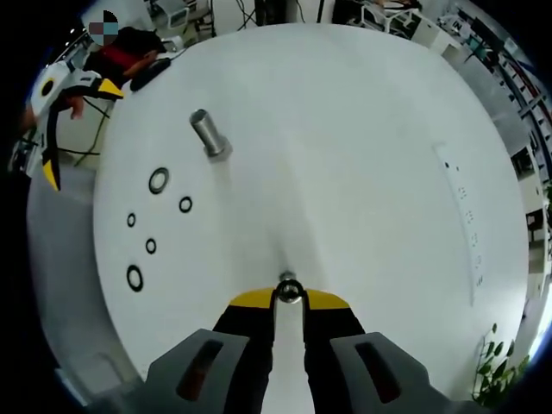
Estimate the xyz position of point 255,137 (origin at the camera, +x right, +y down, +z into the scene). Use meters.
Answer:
(-0.031, -0.086, 0.201)

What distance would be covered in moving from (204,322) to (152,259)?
9.5cm

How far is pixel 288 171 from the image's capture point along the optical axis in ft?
0.627

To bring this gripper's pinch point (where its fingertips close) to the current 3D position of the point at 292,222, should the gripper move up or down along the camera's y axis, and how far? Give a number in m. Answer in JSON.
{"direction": "up", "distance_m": 0.051}

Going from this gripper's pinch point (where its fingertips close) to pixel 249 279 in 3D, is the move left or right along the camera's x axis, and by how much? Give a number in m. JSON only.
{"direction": "left", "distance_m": 0.036}

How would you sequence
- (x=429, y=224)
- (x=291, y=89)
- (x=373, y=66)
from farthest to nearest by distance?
(x=373, y=66) → (x=291, y=89) → (x=429, y=224)

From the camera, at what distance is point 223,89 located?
0.730 feet

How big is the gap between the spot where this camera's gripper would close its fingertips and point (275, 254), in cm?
5.2

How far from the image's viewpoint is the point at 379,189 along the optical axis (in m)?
0.187

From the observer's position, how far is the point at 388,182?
0.189 m

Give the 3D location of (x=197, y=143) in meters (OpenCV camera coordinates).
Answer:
(-0.106, -0.084, 0.201)

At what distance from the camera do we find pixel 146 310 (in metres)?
0.155

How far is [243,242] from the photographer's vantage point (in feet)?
0.575

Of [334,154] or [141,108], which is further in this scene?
[141,108]

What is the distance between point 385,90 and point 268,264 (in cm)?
32.6

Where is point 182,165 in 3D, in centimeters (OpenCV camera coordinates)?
(-12.2, -5.6, 19.5)

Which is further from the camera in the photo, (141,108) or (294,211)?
(141,108)

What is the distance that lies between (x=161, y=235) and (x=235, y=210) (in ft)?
0.316

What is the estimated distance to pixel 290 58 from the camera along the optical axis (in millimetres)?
241

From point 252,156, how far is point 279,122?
58 mm

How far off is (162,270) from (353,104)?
1.069 feet

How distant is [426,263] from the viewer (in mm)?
167

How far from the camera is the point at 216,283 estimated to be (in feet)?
0.545

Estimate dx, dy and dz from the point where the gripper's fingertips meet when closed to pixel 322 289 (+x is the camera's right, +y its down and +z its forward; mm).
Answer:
(35, 15, 39)

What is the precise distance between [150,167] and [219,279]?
174 mm

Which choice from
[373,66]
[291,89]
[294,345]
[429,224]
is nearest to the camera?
[294,345]

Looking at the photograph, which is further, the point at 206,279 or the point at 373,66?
the point at 373,66
